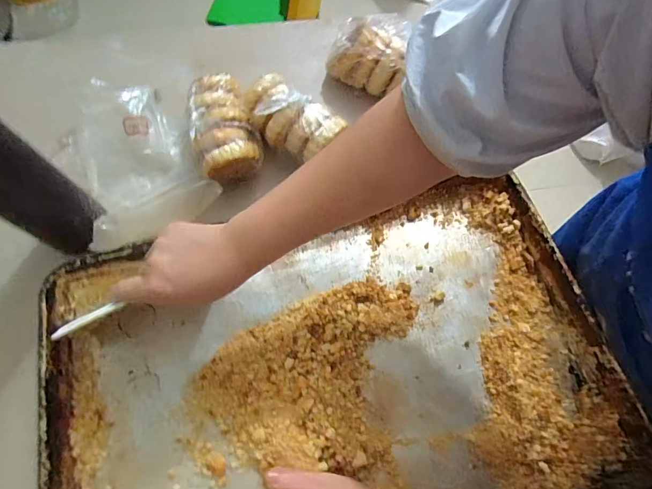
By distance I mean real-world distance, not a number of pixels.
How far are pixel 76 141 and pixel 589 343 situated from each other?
0.729 m

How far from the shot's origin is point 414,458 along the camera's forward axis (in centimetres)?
42.1

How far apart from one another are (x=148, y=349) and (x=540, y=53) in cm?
48.0

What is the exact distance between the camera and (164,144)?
0.577m

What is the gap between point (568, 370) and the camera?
1.524ft

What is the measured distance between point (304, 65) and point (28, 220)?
0.453 meters

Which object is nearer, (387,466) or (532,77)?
(532,77)

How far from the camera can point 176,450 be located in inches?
16.69

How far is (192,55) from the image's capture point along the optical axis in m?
0.637

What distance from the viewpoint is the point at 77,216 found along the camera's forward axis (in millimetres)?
471

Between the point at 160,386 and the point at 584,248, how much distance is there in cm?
52.6

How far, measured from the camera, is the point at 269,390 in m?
0.439

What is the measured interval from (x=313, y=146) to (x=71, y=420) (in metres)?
0.421

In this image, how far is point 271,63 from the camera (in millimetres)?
639

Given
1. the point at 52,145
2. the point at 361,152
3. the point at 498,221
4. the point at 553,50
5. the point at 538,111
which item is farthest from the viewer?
the point at 52,145

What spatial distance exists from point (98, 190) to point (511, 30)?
536 mm

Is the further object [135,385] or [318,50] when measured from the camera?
[318,50]

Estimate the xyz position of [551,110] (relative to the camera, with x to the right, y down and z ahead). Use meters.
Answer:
(0.146, -0.087, 0.255)

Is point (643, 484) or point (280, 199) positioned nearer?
point (280, 199)

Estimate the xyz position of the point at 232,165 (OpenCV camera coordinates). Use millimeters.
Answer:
(-120, -102, 501)

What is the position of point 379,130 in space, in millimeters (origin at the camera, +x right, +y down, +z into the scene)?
(46, -98, 334)

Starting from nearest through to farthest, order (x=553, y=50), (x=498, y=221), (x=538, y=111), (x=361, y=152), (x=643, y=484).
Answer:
(x=553, y=50) < (x=538, y=111) < (x=361, y=152) < (x=643, y=484) < (x=498, y=221)

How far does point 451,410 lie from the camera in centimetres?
43.9
